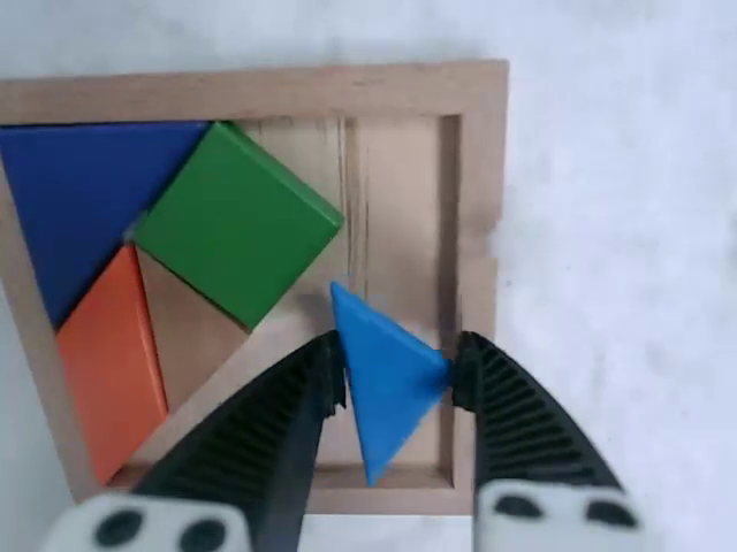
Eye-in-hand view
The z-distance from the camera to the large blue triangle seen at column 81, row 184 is 5 inches.
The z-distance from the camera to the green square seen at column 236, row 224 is 5 inches.
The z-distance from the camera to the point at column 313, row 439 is 4 inches.
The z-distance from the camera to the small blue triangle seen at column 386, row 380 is 5 inches.
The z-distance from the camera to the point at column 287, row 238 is 5 inches.
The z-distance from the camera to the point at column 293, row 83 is 4 inches.
